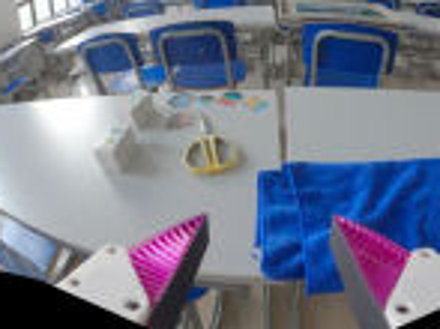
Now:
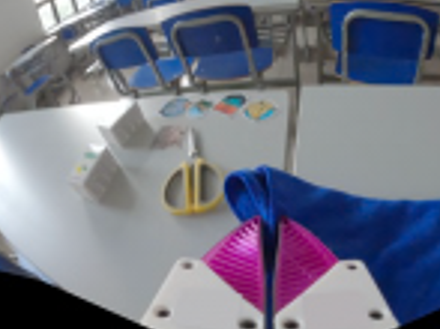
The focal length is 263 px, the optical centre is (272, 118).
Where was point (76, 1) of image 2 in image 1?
[53, 5]
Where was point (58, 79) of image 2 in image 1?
[33, 81]
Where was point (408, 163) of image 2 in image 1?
[371, 138]
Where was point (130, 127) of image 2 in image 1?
[144, 113]
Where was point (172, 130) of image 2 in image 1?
[182, 116]
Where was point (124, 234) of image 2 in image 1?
[151, 193]
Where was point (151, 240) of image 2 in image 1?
[178, 194]
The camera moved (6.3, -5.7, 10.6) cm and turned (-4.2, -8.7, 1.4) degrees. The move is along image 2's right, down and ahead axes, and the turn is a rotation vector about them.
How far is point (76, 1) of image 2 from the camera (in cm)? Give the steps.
Same point in image 1: (53, 5)
Lens distortion: too large to triangulate
Estimated depth ≈ 329.2 cm
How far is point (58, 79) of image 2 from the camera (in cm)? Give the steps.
Same point in image 1: (33, 81)
Lens distortion: too large to triangulate
Estimated depth ≈ 242.6 cm
